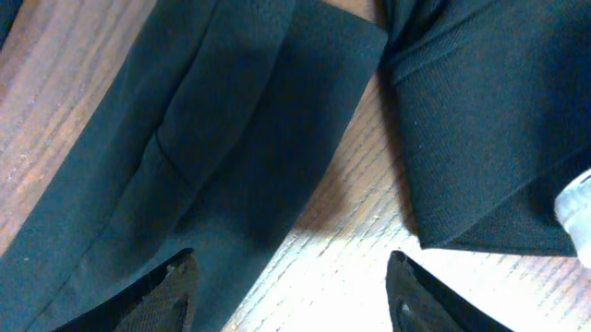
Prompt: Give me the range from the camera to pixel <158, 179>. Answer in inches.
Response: It's about 4.8 in away.

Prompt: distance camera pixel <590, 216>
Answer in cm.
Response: The camera is 9.7 cm from pixel <590, 216>.

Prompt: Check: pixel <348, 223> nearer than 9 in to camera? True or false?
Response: True.

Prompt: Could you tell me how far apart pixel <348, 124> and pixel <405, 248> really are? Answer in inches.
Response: Around 2.2 in, point to point.

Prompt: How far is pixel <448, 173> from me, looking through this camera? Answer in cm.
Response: It's about 10.7 cm away.

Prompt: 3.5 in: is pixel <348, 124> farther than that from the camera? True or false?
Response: True.

